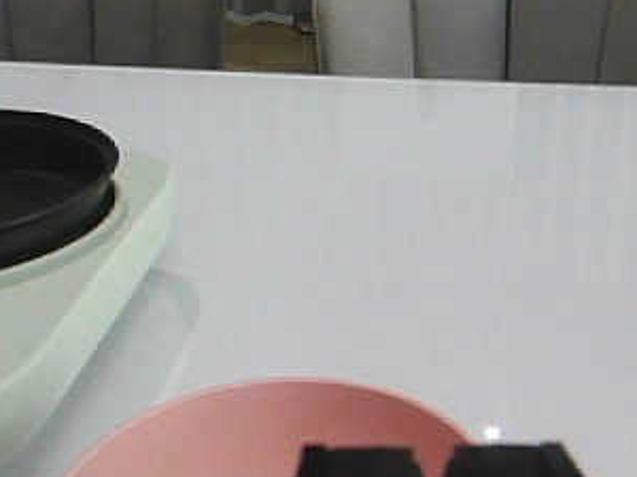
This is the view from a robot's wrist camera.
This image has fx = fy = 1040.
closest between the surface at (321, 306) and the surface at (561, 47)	surface at (321, 306)
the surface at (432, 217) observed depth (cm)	64
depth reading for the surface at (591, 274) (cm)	57
